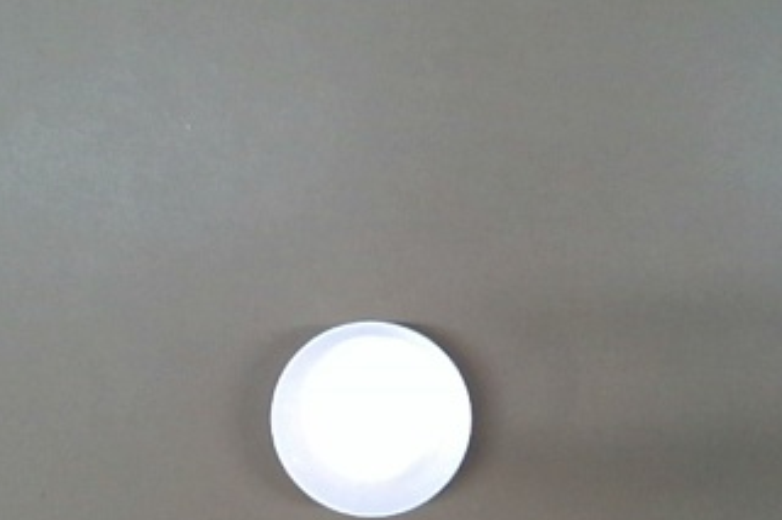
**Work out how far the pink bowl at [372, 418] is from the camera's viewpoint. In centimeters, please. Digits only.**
59.7

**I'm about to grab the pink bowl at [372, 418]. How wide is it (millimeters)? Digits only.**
126

